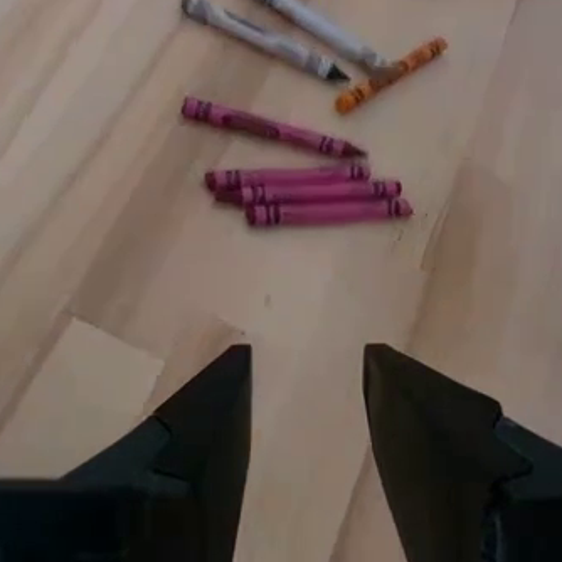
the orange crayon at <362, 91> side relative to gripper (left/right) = right
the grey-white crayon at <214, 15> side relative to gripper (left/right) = left
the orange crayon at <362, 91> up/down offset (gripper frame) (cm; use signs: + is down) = -5.1
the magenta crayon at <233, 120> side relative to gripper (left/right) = left
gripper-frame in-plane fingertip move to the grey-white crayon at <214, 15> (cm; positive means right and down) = -3.8, -8.7
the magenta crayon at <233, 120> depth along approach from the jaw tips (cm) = 16.9
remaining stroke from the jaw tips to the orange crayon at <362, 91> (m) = 0.197
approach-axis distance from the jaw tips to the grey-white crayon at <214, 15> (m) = 0.203
